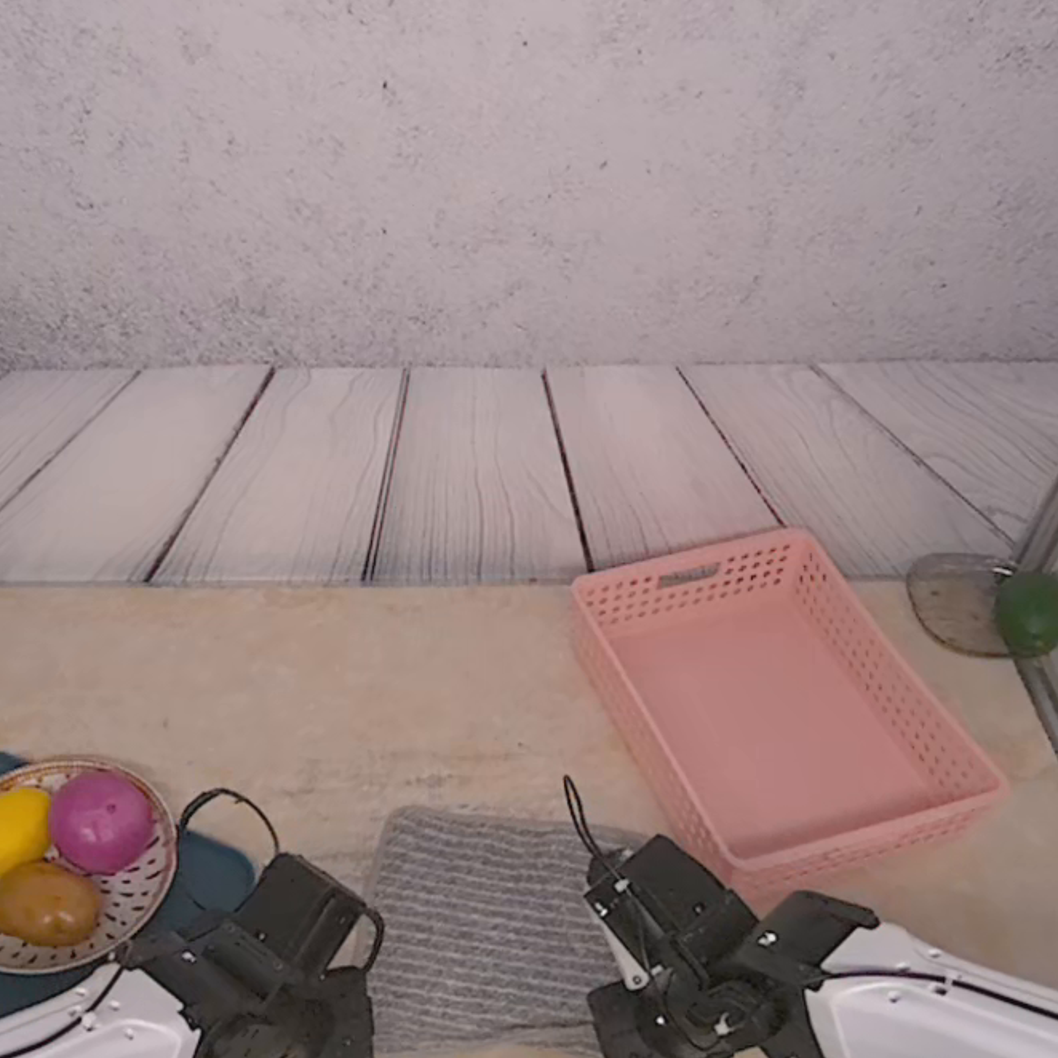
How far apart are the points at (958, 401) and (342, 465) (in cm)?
57.2
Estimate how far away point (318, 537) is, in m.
1.227
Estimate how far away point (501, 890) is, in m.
1.007
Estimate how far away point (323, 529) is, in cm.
121.5
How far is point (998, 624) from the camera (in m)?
1.188
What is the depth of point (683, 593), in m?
1.179
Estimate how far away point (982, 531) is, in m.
1.228
